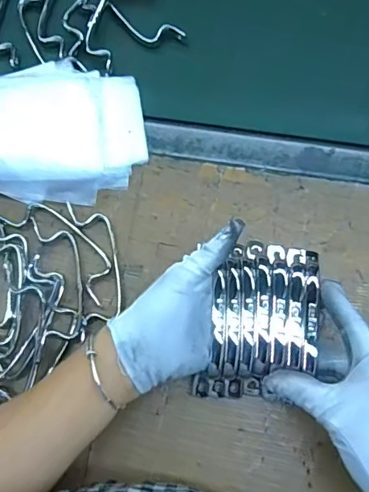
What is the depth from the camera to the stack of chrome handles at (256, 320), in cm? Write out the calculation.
Opposite edges: (255, 241), (255, 396)
Actual size parallel to the image plane ≈ 12.9 cm
Size in pixels = 396 − 241 = 155 px
Focal length ≈ 480 px
Depth = focal length × actual size ÷ size in pixels = 480 × 12.9 ÷ 155 = 39.9 cm
